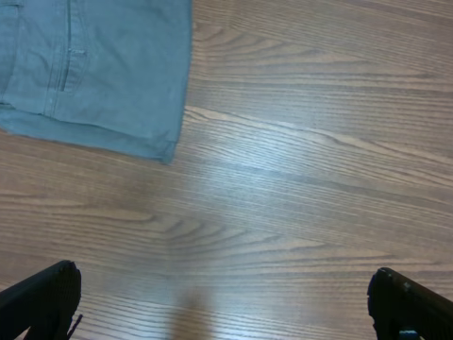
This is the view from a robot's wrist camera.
For the fingers to point straight at the grey cloth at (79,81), how much horizontal and vertical travel is needed?
Options: 0.19 m to the right, then 0.00 m up | 0.19 m to the left, then 0.00 m up
0.19 m to the left, then 0.00 m up
